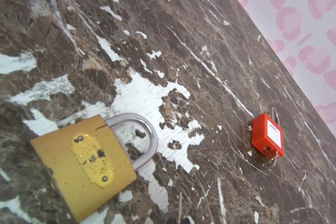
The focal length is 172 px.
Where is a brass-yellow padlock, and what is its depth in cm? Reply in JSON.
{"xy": [81, 167], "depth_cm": 9.3}
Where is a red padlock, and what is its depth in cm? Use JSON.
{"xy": [267, 138], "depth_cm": 20.8}
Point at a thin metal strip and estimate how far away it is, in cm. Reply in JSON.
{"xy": [180, 212], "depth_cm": 12.9}
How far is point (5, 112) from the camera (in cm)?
9.8
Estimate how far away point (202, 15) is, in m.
0.287
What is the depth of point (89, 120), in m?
0.108
